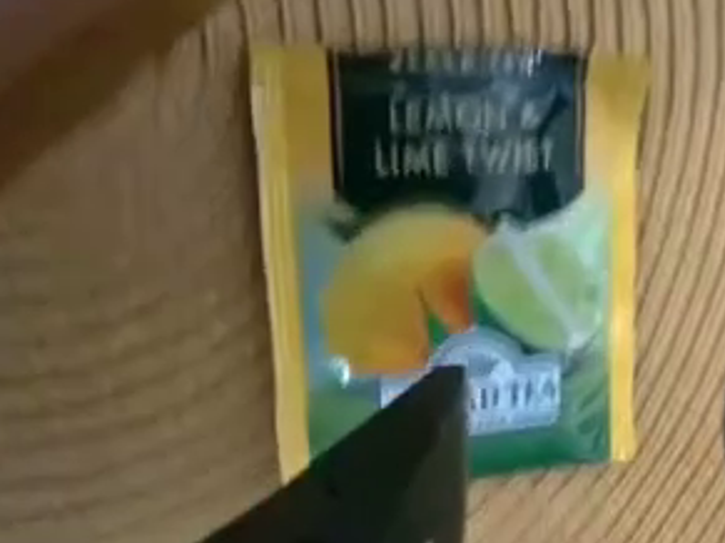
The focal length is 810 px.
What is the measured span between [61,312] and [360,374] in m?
0.046

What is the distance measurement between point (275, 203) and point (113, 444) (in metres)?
0.045

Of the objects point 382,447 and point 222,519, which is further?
point 222,519

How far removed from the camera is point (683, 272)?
149mm

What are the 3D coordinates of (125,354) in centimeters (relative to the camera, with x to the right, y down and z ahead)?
(-3.5, 1.3, 13.4)

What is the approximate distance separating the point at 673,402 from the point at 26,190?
0.118 metres

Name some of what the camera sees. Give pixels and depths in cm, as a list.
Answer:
- green-and-yellow tea sachet (454,260): 13.9 cm

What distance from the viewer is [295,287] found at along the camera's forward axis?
13.6 cm

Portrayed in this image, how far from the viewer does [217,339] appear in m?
0.137

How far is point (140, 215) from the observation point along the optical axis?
0.429 ft

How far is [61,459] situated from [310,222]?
0.171 feet

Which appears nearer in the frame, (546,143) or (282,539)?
(282,539)

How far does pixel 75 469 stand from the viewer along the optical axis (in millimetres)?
136

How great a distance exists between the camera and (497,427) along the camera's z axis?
0.146m

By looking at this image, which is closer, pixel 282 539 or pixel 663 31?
pixel 282 539

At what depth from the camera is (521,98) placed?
137 millimetres

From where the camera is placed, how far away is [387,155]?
13.5 cm

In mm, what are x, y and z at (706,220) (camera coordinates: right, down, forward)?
(67, -10, 148)
